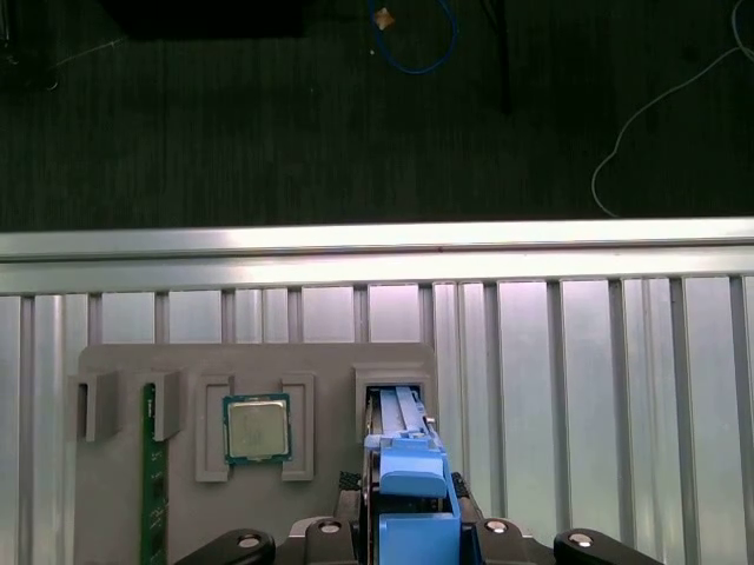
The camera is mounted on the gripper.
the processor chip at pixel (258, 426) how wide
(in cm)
3.8 centimetres
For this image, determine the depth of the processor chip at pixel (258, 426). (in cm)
25.5 centimetres
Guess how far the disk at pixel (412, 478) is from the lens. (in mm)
121 millimetres
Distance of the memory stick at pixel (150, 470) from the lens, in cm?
24.5 centimetres
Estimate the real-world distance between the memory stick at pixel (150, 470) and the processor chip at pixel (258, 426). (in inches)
2.4 inches
